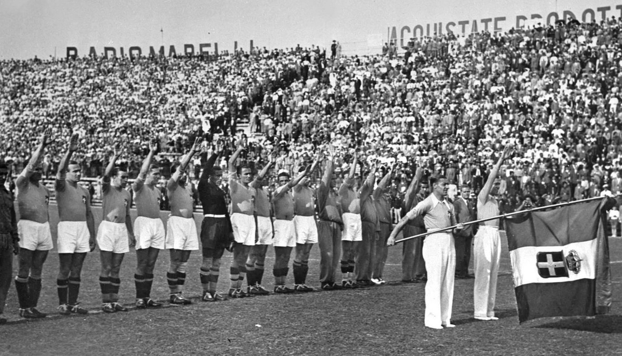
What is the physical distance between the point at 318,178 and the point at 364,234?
16.1m

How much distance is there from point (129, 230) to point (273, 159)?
272 centimetres

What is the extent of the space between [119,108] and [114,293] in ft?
117

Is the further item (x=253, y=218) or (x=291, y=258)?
(x=291, y=258)

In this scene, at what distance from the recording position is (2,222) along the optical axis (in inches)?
401

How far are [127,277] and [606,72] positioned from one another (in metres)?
23.8

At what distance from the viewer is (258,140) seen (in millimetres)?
37281

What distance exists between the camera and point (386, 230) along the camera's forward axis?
16.1 metres

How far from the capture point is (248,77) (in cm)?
4541

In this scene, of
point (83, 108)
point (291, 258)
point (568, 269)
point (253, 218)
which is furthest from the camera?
point (83, 108)

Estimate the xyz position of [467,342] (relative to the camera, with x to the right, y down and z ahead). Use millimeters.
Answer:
(1781, 1864, 9305)

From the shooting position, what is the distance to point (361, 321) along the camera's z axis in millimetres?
10680

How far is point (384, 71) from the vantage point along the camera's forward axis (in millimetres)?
40375

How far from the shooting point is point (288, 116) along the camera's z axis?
1550 inches

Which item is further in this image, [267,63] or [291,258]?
[267,63]

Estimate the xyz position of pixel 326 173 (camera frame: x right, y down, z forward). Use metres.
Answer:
(0.27, -0.08, 14.48)

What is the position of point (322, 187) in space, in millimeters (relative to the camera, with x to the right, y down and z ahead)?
(203, 174, 14383)

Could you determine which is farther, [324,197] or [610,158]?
[610,158]

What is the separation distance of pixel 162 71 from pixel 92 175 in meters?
12.9

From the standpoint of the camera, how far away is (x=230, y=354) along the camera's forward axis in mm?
8555

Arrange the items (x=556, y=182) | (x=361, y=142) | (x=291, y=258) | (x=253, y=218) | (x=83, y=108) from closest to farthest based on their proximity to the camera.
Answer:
(x=253, y=218)
(x=291, y=258)
(x=556, y=182)
(x=361, y=142)
(x=83, y=108)

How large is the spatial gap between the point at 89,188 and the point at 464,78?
17309 mm

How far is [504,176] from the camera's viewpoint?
92.0 ft
